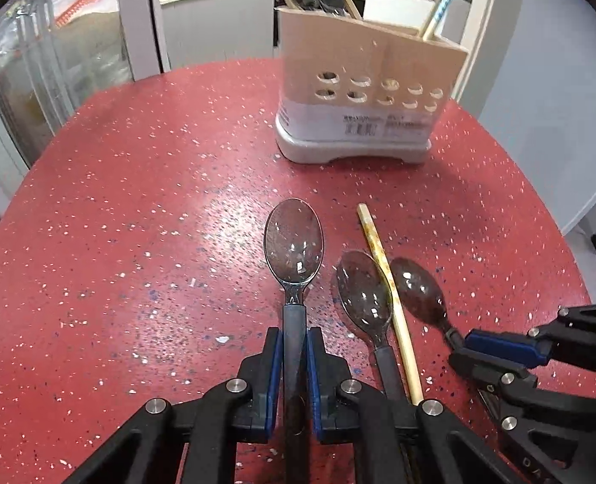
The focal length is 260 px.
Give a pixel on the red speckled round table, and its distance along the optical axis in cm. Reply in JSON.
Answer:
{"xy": [122, 232], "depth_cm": 17.5}

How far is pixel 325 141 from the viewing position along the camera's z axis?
0.212 metres

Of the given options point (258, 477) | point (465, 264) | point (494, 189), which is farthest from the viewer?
point (494, 189)

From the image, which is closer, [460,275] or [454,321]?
[454,321]

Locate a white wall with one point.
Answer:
[548, 83]

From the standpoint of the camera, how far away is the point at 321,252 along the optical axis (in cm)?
12.9

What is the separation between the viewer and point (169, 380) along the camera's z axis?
11.9 centimetres

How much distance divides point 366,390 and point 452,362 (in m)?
0.097

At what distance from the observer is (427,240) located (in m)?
0.188

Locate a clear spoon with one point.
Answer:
(295, 249)

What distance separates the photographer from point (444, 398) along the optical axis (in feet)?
0.393

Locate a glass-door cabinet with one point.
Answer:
(37, 62)

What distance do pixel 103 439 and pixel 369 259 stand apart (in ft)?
0.675

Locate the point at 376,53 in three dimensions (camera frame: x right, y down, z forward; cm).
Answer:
(5.5, -13.5, 14.5)

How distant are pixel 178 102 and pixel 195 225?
0.250m

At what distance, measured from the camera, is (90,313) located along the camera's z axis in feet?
0.443

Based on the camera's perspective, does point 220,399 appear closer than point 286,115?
Yes

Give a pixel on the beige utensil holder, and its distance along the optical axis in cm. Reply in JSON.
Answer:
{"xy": [369, 88], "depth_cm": 17.1}

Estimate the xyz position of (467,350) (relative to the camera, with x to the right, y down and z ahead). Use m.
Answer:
(0.099, 0.060, 0.119)

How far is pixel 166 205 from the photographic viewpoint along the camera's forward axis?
193 millimetres

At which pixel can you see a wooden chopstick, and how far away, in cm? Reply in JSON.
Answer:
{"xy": [399, 315], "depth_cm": 14.5}

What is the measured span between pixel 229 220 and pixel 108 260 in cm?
10.0

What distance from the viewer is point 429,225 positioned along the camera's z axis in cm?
19.7
